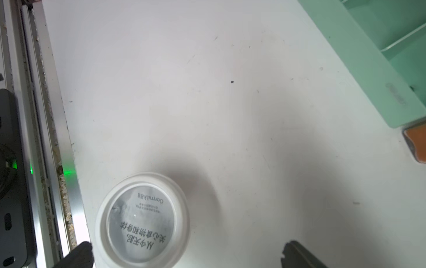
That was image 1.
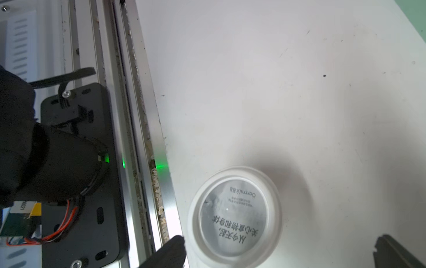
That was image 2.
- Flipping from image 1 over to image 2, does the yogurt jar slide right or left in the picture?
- right
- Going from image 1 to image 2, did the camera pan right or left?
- left
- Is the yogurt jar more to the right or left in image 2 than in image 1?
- right
